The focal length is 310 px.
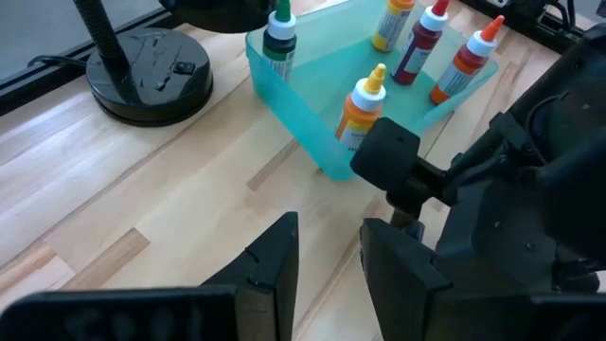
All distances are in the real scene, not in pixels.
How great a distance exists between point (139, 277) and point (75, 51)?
263mm

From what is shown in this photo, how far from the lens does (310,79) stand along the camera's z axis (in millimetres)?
393

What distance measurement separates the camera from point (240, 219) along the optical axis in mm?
287

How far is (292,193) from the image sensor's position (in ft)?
1.014

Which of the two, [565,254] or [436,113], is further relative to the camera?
[436,113]

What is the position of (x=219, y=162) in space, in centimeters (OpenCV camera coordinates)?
(-8.9, -1.1, 31.4)

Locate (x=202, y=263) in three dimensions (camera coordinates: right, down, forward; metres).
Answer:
(-0.089, 0.077, 0.262)

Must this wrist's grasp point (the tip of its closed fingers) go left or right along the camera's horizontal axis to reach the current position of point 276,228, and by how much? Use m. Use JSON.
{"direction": "left", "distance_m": 0.019}

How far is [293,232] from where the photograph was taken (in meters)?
0.087

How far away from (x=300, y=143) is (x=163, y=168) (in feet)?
0.468

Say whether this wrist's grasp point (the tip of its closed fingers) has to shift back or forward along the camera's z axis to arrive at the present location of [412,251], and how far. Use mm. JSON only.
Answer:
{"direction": "back", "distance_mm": 33}

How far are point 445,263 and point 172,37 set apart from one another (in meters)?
0.382

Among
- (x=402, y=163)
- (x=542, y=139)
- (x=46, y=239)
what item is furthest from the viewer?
(x=46, y=239)

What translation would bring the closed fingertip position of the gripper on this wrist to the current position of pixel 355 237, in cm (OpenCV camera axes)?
(3.8, 4.3, 18.7)

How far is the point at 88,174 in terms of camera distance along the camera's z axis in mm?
285

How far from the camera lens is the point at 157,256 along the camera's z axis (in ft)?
0.851

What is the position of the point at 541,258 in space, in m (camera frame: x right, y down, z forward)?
(0.122, 0.044, 0.157)

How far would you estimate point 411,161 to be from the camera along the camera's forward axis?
0.213 meters

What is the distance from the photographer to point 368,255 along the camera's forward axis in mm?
93

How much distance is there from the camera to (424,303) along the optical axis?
0.062m

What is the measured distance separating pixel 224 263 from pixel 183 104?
0.559 feet

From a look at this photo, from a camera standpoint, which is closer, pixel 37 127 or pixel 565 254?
pixel 565 254

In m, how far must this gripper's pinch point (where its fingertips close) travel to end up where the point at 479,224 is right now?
0.097

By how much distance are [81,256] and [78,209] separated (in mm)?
44

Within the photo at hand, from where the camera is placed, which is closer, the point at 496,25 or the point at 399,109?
the point at 496,25

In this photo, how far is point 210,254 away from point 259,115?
0.165m

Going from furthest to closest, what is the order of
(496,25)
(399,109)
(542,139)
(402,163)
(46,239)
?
(399,109) → (496,25) → (46,239) → (402,163) → (542,139)
